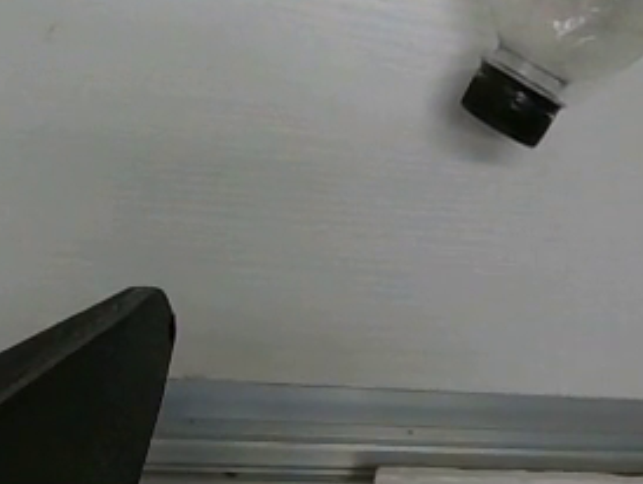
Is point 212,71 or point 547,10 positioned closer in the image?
point 547,10

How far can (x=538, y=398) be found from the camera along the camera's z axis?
35.2cm

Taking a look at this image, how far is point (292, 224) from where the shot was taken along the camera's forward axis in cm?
32.5

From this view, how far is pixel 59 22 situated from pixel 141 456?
0.195 metres

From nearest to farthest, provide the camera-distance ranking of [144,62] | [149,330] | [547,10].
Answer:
[149,330]
[547,10]
[144,62]

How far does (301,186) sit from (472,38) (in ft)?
0.257

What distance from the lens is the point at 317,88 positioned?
314mm

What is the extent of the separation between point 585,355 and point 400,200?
97 millimetres

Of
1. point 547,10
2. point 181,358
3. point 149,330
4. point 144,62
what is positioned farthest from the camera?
point 181,358

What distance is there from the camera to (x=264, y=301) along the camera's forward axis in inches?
13.04

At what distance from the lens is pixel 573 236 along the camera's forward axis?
0.335 m

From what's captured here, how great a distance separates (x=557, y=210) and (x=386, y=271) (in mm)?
67

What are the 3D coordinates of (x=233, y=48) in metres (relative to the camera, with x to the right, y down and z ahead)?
(-0.028, -0.064, 0.308)

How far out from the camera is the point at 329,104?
0.316 metres

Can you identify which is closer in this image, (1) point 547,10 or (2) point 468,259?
(1) point 547,10

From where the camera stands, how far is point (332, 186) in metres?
0.323

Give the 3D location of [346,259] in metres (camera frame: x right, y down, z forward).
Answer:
(0.010, 0.006, 0.330)

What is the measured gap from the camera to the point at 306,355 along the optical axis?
1.108 ft

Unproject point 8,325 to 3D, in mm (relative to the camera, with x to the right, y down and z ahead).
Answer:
(-103, 27, 326)

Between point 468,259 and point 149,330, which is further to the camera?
point 468,259

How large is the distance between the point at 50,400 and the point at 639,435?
0.987ft

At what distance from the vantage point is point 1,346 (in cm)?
32.7

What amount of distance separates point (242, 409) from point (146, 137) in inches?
4.09
